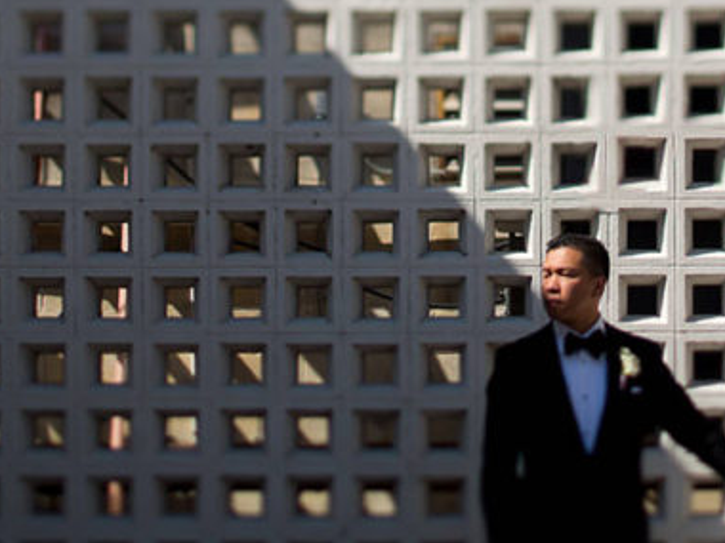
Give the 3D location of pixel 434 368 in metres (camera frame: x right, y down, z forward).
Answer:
(0.28, 0.38, 4.76)

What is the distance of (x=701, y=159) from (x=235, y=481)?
2234 millimetres

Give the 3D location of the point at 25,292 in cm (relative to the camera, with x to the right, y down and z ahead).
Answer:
(-132, 8, 491)

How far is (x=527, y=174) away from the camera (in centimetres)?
466

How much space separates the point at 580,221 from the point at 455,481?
1.13m

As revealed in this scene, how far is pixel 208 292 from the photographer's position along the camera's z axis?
15.7 ft

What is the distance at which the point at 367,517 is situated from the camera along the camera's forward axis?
4.82 meters

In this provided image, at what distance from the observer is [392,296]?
4783 millimetres

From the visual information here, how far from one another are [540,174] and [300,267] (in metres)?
1.00

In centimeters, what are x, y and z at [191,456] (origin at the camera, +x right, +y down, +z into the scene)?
(-66, 73, 487)

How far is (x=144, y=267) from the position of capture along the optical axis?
483 cm

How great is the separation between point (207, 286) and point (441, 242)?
3.05 ft

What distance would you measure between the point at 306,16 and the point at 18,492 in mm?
2197

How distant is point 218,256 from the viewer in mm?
4790

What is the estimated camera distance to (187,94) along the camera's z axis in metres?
4.85

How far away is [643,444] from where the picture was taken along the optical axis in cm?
432

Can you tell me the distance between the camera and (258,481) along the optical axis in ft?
16.0

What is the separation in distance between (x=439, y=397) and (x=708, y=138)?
145cm
